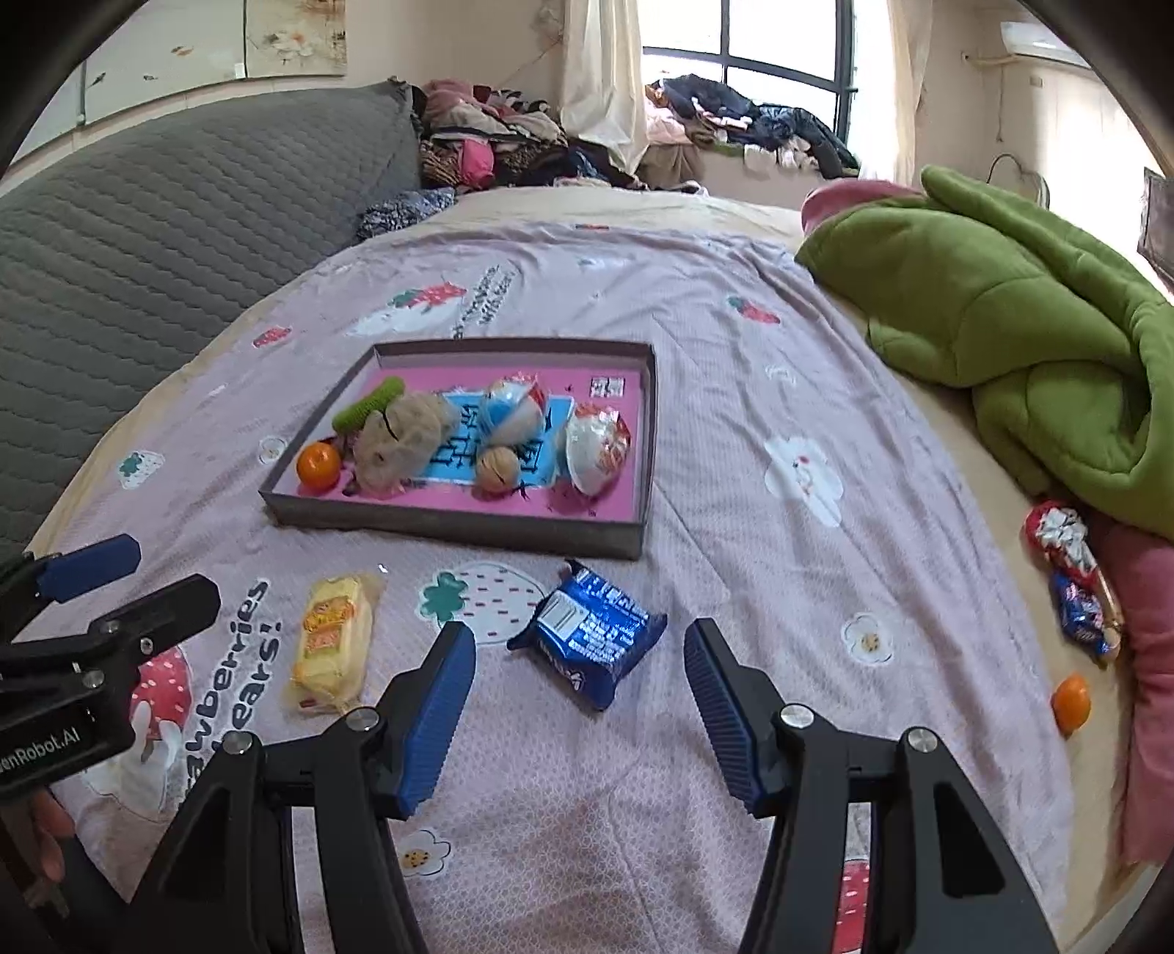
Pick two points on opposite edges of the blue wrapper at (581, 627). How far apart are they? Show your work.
Physical size ~ 5.8 cm
Edges: (542, 601), (635, 664)
Size in pixels = sqrt((635 - 542)**2 + (664 - 601)**2) = 112 px
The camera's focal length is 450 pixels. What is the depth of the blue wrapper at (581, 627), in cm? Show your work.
Depth = focal length * physical size / size in pixels = 450 * 5.8 / 112 = 23.3 cm
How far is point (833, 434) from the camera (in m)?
0.360
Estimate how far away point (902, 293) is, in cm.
46.1
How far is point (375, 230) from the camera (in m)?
1.019
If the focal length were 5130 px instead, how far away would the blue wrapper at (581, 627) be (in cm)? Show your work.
Depth = focal length * physical size / size in pixels = 5130 * 5.8 / 112 = 265.7 cm
